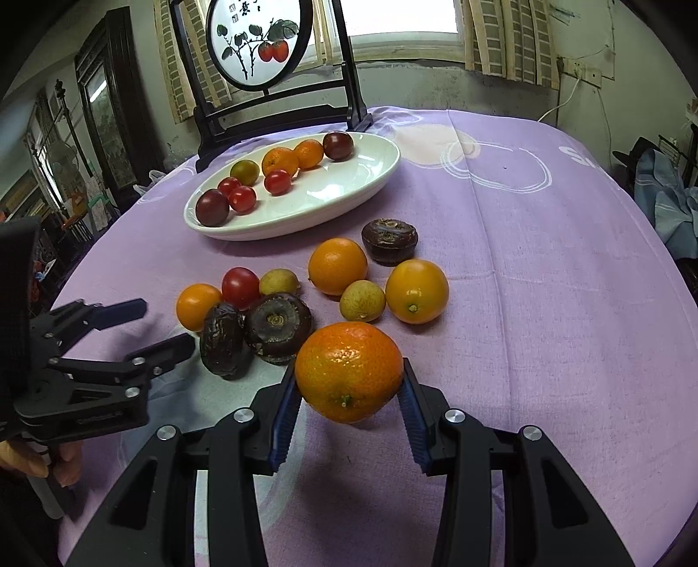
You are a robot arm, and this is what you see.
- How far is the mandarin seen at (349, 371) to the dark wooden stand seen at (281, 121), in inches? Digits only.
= 20.6
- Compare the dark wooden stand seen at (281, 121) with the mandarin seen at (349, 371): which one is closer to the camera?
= mandarin
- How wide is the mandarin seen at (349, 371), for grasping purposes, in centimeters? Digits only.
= 4.1
